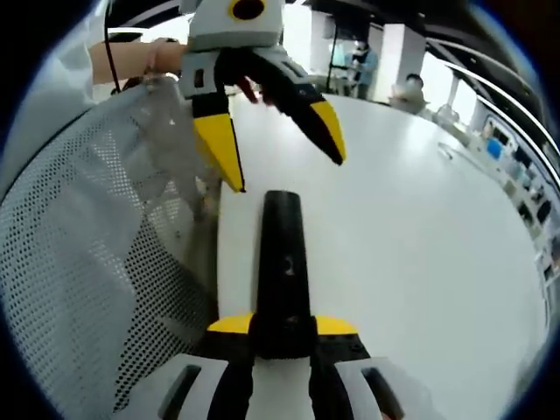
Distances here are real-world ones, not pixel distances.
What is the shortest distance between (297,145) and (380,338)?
28.3 cm

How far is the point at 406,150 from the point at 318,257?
36.4 centimetres

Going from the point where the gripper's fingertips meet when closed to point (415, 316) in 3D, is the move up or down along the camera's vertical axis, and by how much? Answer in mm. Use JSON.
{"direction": "down", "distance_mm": 28}

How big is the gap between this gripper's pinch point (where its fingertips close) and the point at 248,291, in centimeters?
3.8

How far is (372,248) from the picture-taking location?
0.165 m

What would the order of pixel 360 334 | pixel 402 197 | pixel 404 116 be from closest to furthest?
pixel 360 334
pixel 402 197
pixel 404 116

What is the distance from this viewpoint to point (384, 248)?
0.165m

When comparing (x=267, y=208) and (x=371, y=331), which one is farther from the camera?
(x=267, y=208)

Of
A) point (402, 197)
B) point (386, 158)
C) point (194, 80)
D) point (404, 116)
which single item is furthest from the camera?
point (404, 116)

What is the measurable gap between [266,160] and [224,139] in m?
0.172

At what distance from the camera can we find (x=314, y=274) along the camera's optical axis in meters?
0.148

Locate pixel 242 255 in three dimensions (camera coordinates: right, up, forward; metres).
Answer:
(-0.033, -0.028, 0.156)

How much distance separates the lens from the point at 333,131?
0.346 feet

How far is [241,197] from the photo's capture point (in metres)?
0.201

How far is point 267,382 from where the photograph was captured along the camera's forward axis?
0.093m

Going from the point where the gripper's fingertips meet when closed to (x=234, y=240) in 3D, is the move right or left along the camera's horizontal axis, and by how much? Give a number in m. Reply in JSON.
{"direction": "left", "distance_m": 0.054}

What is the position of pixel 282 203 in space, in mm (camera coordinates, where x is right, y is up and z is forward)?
(1, 19, 165)

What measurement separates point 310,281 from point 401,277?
0.297 feet

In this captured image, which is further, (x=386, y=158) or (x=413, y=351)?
(x=386, y=158)

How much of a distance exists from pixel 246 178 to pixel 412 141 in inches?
18.34

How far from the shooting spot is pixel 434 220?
0.628 feet

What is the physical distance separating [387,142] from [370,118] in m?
0.179

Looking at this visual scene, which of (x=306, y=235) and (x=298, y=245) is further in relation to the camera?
(x=306, y=235)

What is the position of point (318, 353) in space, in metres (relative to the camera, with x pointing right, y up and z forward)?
(0.016, -0.055, 0.063)

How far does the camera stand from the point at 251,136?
300 millimetres

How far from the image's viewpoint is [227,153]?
8.6cm

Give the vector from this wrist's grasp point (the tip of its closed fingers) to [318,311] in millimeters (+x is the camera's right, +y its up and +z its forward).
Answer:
(17, -11, 1)
